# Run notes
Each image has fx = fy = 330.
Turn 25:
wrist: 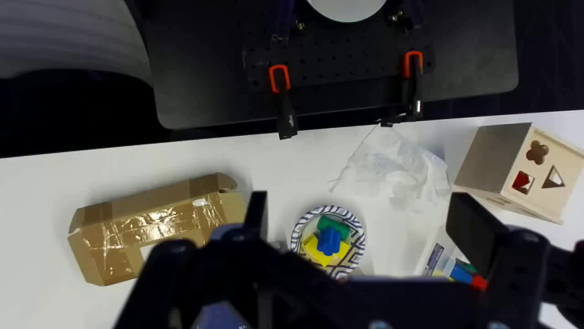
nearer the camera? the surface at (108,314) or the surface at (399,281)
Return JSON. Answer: {"answer": "surface at (399,281)"}
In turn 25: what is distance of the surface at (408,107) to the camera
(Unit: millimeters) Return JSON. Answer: {"answer_mm": 528}
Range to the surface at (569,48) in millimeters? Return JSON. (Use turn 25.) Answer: {"answer_mm": 1627}
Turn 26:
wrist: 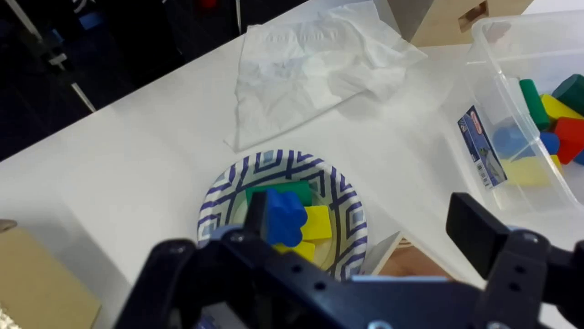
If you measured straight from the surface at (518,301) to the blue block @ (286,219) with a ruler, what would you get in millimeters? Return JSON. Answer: {"answer_mm": 204}
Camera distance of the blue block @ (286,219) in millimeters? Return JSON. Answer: {"answer_mm": 273}
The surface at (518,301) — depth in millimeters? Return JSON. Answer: {"answer_mm": 78}
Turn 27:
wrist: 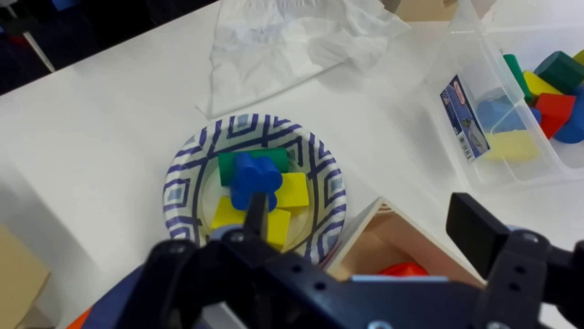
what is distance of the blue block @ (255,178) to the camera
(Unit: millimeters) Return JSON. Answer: {"answer_mm": 252}
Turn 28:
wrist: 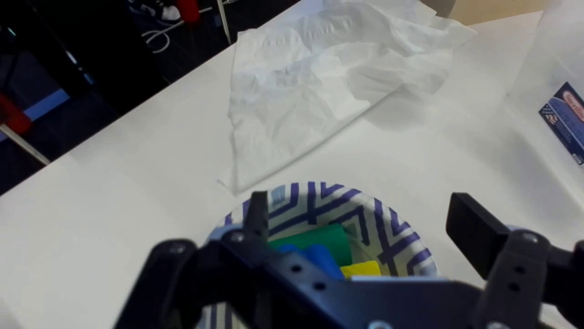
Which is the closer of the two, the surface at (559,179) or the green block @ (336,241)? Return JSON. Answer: {"answer": "green block @ (336,241)"}
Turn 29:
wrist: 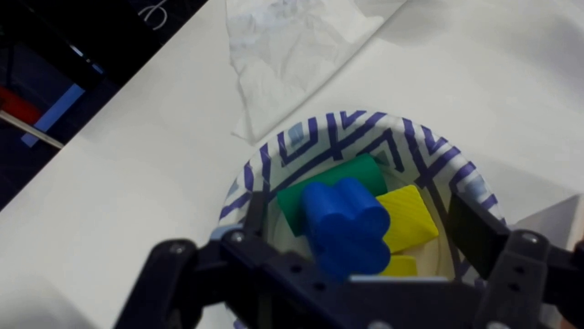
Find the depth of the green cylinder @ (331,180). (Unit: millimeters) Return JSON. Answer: {"answer_mm": 191}
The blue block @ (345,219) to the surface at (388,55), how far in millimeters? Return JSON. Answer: {"answer_mm": 162}
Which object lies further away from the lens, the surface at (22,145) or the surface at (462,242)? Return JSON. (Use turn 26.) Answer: {"answer": "surface at (22,145)"}
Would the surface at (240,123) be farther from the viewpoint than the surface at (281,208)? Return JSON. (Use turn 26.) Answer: {"answer": true}
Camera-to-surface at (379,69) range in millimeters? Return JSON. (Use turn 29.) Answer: {"answer_mm": 254}
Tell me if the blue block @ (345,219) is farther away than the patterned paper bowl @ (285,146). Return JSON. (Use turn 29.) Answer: {"answer": false}
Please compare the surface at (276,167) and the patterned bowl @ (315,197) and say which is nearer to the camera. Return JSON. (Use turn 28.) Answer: {"answer": "patterned bowl @ (315,197)"}
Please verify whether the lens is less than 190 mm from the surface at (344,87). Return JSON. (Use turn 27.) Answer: {"answer": false}
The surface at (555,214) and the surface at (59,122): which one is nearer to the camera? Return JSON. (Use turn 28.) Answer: {"answer": "surface at (555,214)"}
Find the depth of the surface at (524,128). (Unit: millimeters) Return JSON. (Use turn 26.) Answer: {"answer_mm": 292}
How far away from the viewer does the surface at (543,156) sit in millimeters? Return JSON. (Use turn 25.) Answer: {"answer_mm": 612}
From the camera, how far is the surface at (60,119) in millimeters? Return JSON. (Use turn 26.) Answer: {"answer_mm": 1171}
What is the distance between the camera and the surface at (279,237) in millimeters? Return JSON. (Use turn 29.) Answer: {"answer_mm": 201}
